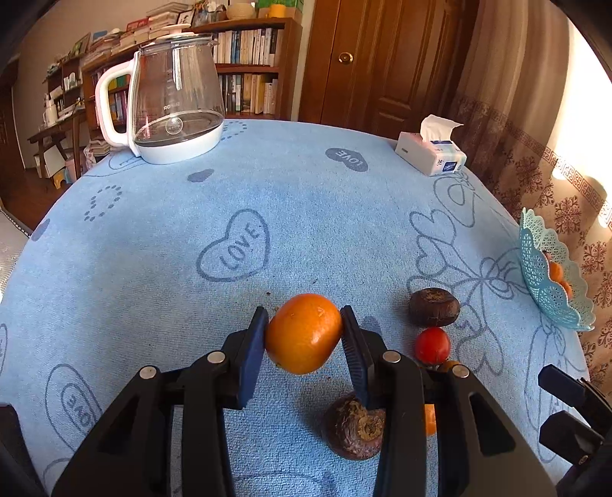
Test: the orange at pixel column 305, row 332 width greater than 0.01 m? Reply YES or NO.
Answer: YES.
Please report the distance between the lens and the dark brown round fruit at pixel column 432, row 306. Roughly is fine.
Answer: 14 cm.
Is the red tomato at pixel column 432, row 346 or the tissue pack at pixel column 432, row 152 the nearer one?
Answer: The red tomato.
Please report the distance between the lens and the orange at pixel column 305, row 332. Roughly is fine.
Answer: 10 cm.
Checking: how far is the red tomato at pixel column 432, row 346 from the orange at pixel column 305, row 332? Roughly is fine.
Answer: 10 cm.
